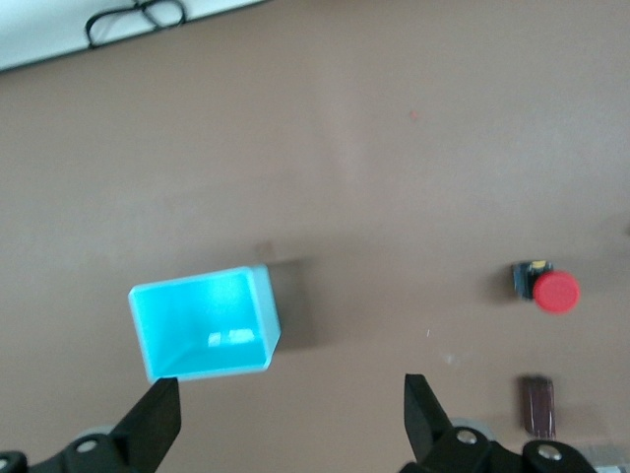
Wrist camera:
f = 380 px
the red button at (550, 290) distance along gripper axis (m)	0.179
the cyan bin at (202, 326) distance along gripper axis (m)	0.313
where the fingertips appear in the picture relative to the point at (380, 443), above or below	above
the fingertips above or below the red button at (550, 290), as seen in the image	below
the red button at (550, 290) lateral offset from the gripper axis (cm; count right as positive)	22.0
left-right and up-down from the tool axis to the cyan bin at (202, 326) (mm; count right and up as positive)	[-137, -74]
